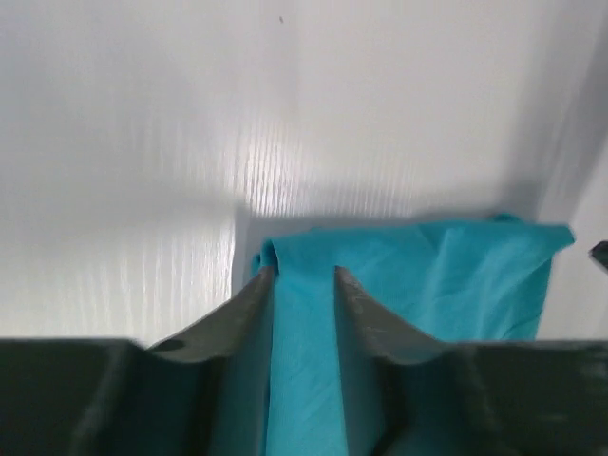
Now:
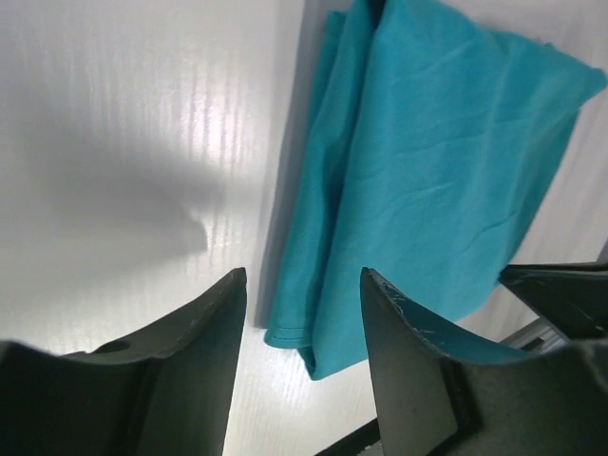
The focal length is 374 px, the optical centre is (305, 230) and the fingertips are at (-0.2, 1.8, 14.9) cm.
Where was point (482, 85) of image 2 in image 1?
[407, 281]
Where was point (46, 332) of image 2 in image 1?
out of view
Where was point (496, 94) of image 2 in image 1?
[433, 281]
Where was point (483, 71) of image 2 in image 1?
[407, 269]
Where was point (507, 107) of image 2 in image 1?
[451, 282]
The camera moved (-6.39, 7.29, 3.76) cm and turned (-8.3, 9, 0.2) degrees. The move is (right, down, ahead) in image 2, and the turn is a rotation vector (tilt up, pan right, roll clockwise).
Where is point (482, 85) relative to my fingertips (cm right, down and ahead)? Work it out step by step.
Match in image 1: (407, 281)
Lens distortion: small
Corrected for the turn = (407, 281) rotated by (8.3, -9, -0.2) degrees = (345, 225)
Parallax in y = 225 - 85 = 140 px
Pixels from centre = 225 - 230 = -5 px
Depth = (focal length * move down - pixels from centre * move ahead) / parallax = (374 * 7.29 - (-5) * 3.76) / 140 = (2726.46 - (-18.8)) / 140 = 2745.26 / 140 = 19.6 cm
Right of the camera = (x - centre x) * depth / focal length = (482 - 305) * 19.6 / 374 = 9.3 cm
Down from the camera = (y - centre y) * depth / focal length = (85 - 230) * 19.6 / 374 = -7.6 cm
Offset = (right, down, depth) - fingertips = (9.3, -7.6, 19.6) - (-0.2, 1.8, 14.9) = (9.5, -9.4, 4.7) cm
If I closed now, would that point be between the fingertips? no
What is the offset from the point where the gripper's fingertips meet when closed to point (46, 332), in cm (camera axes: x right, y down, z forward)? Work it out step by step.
Match in image 1: out of view, so can't triangulate
Depth ≈ 12.9 cm
Right of the camera = (x - centre x) * depth / focal length = (46 - 305) * 12.9 / 374 = -8.9 cm
Down from the camera = (y - centre y) * depth / focal length = (332 - 230) * 12.9 / 374 = 3.5 cm
Offset = (right, down, depth) - fingertips = (-8.9, 3.5, 12.9) - (-0.2, 1.8, 14.9) = (-8.7, 1.7, -2.0) cm
If I closed now, would that point be between the fingertips? no
